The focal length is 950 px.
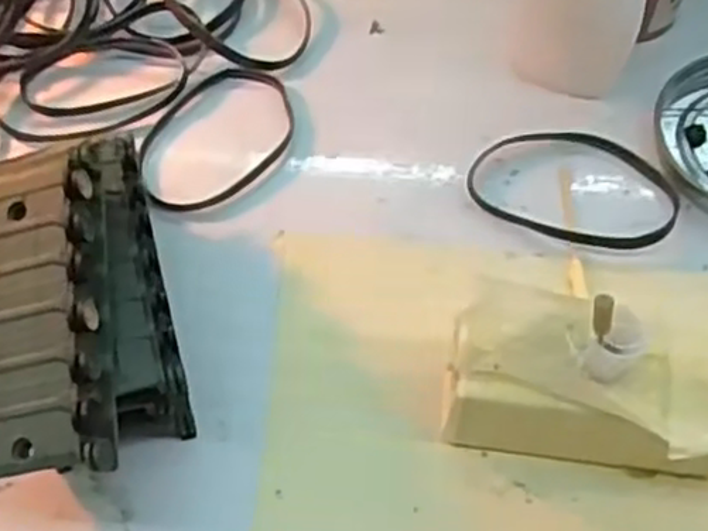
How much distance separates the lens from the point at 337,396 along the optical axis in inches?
11.40

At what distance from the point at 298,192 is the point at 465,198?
0.06 metres

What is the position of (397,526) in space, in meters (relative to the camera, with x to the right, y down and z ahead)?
(0.012, 0.073, 0.267)

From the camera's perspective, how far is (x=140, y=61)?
36.9cm

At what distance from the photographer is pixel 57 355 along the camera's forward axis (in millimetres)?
238

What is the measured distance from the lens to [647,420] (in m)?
0.25

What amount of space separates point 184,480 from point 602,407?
0.392 feet

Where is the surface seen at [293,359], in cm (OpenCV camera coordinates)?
(-1.9, 2.9, 29.6)

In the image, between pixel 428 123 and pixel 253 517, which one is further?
pixel 428 123

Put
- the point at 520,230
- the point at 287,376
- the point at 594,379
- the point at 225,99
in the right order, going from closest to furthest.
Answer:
the point at 594,379, the point at 287,376, the point at 520,230, the point at 225,99

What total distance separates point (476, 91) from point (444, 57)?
2.2 centimetres

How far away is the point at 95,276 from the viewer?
0.823 ft

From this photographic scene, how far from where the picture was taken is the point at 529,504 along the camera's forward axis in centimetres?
27.0

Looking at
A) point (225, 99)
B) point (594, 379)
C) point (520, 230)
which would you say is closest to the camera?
point (594, 379)

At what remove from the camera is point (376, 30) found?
1.243 feet

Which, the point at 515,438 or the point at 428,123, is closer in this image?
the point at 515,438

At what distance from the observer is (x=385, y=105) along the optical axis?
356 mm

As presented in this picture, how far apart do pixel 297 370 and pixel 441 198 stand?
82 millimetres

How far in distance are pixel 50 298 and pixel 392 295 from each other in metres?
0.11

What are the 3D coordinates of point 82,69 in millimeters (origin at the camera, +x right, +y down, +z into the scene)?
(-106, -77, 366)

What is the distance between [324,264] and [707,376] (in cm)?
12.4

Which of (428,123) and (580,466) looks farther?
(428,123)

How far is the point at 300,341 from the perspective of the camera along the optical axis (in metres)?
0.30
